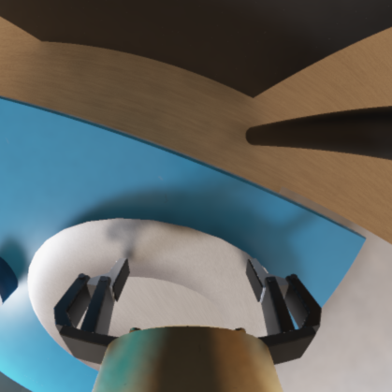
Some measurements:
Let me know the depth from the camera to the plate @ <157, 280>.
~14.5 cm

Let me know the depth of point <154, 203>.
~13.4 cm

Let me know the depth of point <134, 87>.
~79.9 cm

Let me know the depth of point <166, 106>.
~83.5 cm

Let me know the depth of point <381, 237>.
~114.7 cm

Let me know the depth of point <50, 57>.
~69.8 cm

